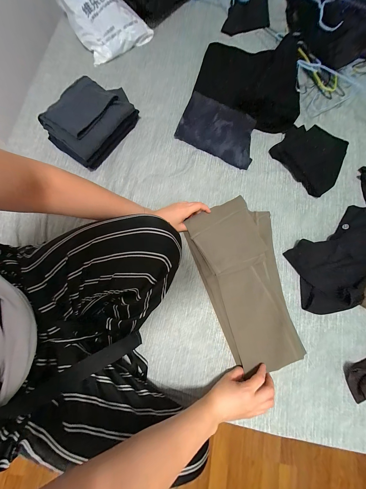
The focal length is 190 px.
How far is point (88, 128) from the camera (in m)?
0.462
